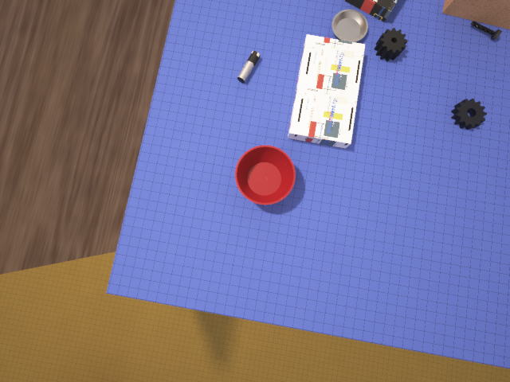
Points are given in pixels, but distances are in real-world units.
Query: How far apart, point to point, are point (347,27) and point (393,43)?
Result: approx. 3 in
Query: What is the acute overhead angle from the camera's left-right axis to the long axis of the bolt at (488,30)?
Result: approx. 30°
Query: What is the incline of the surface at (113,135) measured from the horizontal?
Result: approx. 90°
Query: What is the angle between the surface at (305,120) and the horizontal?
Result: approx. 0°
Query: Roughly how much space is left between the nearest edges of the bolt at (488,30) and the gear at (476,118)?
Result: approx. 4 in
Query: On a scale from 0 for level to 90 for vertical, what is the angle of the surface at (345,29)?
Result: approx. 0°
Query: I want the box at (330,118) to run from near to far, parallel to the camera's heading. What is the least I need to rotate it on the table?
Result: approx. 10°
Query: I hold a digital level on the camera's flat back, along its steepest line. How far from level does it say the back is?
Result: approx. 7°
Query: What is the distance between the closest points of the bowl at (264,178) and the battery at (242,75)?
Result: approx. 5 in
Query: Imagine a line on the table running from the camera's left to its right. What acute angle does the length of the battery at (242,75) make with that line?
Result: approx. 61°
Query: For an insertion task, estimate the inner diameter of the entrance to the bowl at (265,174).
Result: approx. 3 in
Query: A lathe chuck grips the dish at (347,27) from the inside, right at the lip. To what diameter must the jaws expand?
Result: approx. 2 in
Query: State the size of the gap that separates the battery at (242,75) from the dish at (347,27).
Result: approx. 5 in
